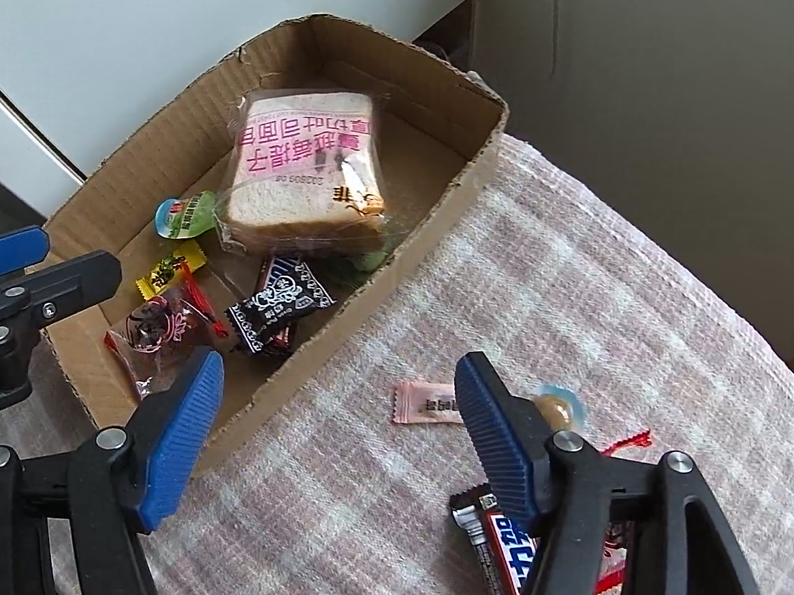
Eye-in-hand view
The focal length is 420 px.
The width across the wrapped sandwich at (305, 165) works out to 8.4cm.
Looking at the small jelly cup at (558, 407) and the chocolate bar at (504, 553), what sits nearer the lens is the chocolate bar.
From the viewpoint of this photo, the shallow cardboard box at (469, 173) is 18.4cm away.
